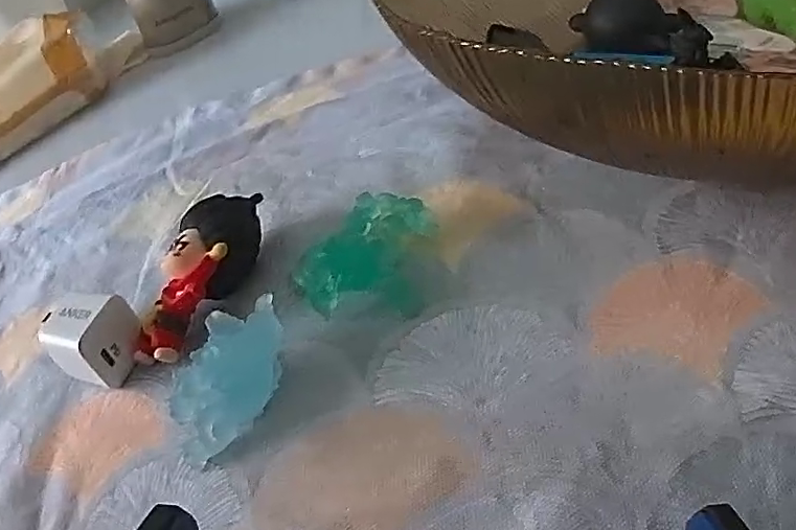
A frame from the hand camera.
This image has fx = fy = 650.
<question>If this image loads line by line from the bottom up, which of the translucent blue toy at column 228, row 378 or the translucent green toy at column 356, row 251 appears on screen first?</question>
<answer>The translucent blue toy</answer>
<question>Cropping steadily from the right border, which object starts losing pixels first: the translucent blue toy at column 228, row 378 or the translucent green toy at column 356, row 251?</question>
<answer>The translucent green toy</answer>
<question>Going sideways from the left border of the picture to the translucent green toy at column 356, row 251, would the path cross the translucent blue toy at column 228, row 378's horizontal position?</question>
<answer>Yes</answer>
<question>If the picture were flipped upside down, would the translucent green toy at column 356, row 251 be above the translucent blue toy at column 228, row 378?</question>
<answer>No</answer>
